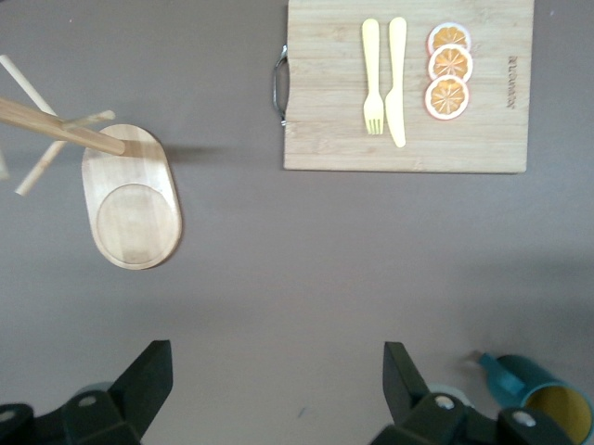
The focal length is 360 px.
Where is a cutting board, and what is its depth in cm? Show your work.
Location: (327, 138)
Edges: (290, 83), (529, 87)
Size in the image = √((529 - 290)² + (87 - 83)²) = 239 px
Real size ≈ 32.2 cm
Depth = focal length × real size / size in the image = 360 × 32.2 / 239 = 48.5 cm
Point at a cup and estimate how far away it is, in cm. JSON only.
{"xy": [518, 382], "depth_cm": 42.0}
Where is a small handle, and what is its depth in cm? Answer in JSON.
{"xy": [281, 111], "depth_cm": 51.4}
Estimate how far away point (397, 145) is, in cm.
49.1
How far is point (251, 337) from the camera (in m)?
0.534
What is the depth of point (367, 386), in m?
0.521
